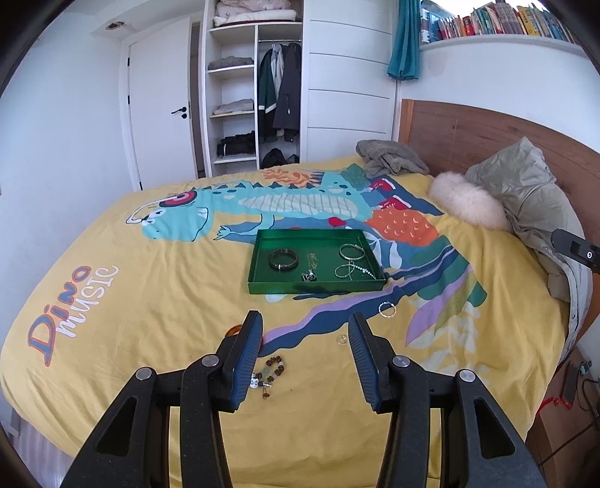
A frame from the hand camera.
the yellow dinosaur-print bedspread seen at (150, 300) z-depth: 45cm
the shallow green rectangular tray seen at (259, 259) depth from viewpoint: 59cm
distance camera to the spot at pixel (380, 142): 101cm
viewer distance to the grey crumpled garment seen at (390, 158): 93cm
